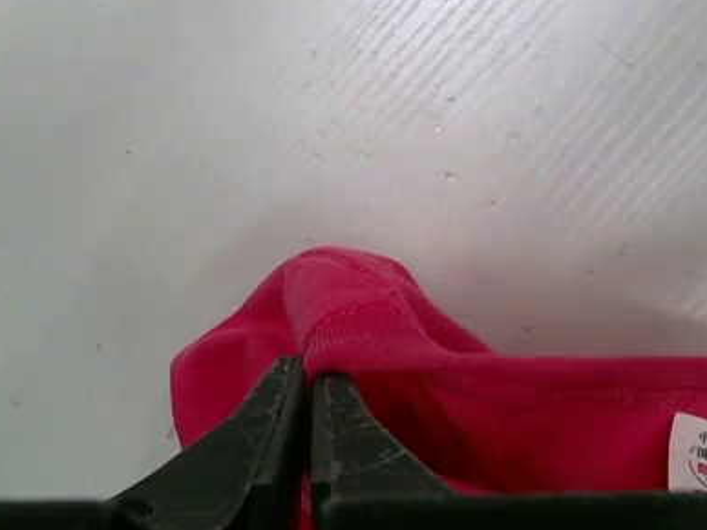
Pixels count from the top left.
### The point at (344, 169) to the point at (46, 264), how far in inches? Just the number.
4.1

### In the actual world, the point at (642, 125) is how far from the point at (342, 220) in inches? Just the number.
3.4

### I'd like the distance from the camera to the point at (46, 264). [inches] Just the number.
9.1

### What's the range from the camera to the point at (19, 19) in inches? Just the number.
8.7

### Does the point at (344, 169) fall at a range of less than 10 inches from the camera? Write 1 for yes and 0 for no.
1

### Where along the depth axis is the point at (503, 443), counting from the camera in inches? Just the number.
7.7

